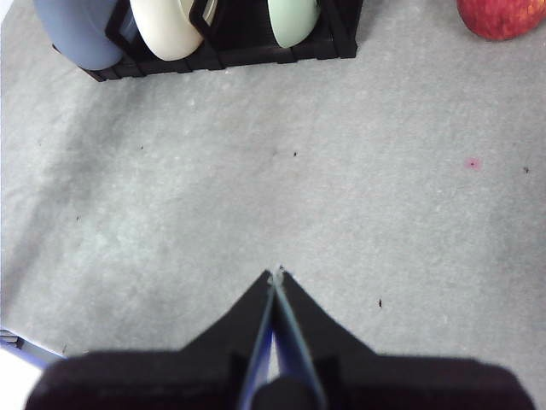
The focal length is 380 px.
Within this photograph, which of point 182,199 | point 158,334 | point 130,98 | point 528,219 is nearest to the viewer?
point 528,219

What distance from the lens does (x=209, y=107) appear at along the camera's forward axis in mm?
463

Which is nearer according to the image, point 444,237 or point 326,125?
point 444,237

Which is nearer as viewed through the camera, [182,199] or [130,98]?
[182,199]

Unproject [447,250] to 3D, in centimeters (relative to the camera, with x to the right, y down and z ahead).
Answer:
(12.9, 3.6, 29.6)

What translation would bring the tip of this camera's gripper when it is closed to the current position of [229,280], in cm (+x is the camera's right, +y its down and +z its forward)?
(-4.9, 4.4, 24.4)

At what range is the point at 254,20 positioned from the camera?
463 millimetres

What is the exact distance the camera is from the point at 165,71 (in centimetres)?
51.8

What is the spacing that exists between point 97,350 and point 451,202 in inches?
14.76

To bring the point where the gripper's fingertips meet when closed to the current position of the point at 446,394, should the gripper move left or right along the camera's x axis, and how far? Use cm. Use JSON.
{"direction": "right", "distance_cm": 2.2}

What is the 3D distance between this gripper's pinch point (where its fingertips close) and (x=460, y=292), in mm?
210

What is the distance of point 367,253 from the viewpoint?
32.2 centimetres

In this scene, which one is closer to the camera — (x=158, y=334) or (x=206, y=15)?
(x=158, y=334)

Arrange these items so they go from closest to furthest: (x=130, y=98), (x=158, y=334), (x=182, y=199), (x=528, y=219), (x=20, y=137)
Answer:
(x=528, y=219)
(x=158, y=334)
(x=182, y=199)
(x=130, y=98)
(x=20, y=137)

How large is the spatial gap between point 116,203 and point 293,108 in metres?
0.246

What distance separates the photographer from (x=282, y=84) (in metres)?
0.426

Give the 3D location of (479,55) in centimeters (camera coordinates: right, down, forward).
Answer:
(17.6, -13.0, 33.9)

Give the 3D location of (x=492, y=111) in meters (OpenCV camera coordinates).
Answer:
(0.175, -0.076, 0.318)

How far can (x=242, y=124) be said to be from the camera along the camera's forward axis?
43.0 centimetres

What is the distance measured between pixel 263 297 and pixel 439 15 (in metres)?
0.372

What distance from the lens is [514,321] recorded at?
0.263 m

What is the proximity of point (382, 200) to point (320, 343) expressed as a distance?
263 mm

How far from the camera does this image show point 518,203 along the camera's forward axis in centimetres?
28.7

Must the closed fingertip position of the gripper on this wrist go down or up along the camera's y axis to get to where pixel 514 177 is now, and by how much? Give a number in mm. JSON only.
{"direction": "up", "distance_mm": 50}

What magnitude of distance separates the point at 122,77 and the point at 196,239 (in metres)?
0.307

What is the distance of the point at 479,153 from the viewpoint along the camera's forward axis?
0.311m

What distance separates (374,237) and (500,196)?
0.099 metres
